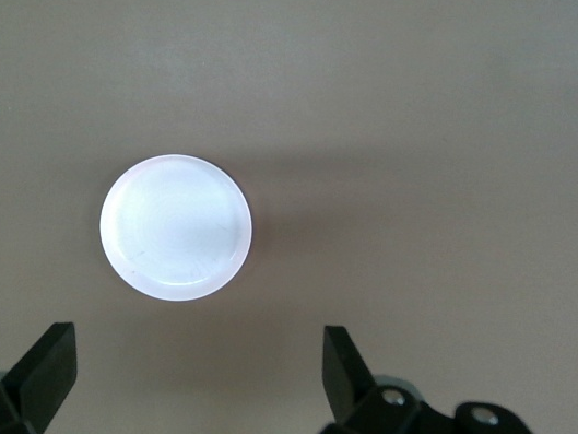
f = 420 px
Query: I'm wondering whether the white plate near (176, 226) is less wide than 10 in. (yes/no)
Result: yes
